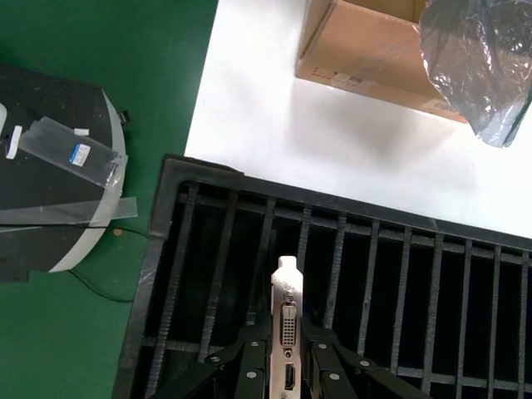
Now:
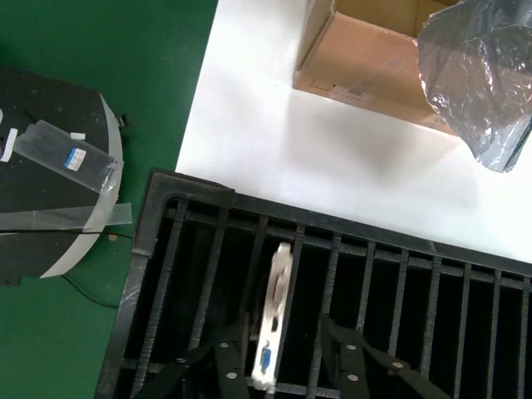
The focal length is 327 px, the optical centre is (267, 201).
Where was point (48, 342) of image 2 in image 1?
[58, 336]
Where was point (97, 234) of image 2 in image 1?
[103, 229]
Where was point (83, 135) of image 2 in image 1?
[87, 131]
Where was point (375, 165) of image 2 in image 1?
[376, 151]
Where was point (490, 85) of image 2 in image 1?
[488, 64]
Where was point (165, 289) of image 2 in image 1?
[180, 270]
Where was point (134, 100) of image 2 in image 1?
[134, 96]
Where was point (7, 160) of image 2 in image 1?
[12, 157]
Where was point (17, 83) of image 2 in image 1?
[19, 81]
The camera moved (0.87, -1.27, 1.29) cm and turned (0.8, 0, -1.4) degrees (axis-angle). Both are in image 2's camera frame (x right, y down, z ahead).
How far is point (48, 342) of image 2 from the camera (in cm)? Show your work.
In image 1: (58, 336)
Lens distortion: small
Corrected for the turn = (58, 336) rotated by (-0.8, 0, 1.4) degrees = (53, 336)
Parallax in y = 336 - 342 = -6 px, too small to triangulate
Depth ~ 98.1 cm
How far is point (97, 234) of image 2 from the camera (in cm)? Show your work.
In image 1: (103, 229)
Lens distortion: small
Corrected for the turn = (103, 229) rotated by (-0.8, 0, 1.4) degrees = (102, 230)
Parallax in x = 102 - 97 = 5 px, too small to triangulate
Depth ~ 89.4 cm
